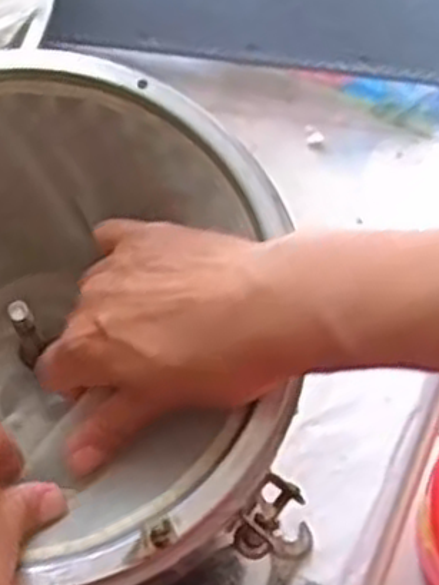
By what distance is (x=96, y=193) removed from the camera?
1.467 ft

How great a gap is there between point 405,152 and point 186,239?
21.62 inches

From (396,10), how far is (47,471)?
0.618 m

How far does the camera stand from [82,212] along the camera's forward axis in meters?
0.448

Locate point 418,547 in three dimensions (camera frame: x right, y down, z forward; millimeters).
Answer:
(254, 326, 1238)

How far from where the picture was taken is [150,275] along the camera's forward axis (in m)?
0.383

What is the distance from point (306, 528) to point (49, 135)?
0.459 m

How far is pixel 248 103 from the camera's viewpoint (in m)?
0.947

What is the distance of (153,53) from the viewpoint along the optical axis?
3.102ft

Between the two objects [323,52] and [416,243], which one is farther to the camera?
[323,52]

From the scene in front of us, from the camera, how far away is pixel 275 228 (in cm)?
40.7

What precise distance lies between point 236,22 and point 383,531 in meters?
0.476

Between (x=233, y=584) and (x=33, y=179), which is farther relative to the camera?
(x=233, y=584)

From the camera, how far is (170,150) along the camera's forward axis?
426mm

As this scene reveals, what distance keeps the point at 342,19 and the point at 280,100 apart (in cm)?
9.4

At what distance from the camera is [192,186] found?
0.426 meters

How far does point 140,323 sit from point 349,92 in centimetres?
61.8

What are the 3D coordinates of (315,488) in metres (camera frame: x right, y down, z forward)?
(0.080, 0.164, 0.806)

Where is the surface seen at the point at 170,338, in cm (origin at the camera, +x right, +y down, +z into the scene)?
(-1.8, 1.7, 36.2)

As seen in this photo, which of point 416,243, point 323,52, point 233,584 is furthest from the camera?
point 323,52

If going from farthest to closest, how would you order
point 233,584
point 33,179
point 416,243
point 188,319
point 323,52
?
point 323,52 → point 233,584 → point 33,179 → point 188,319 → point 416,243

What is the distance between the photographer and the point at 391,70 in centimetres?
90.0
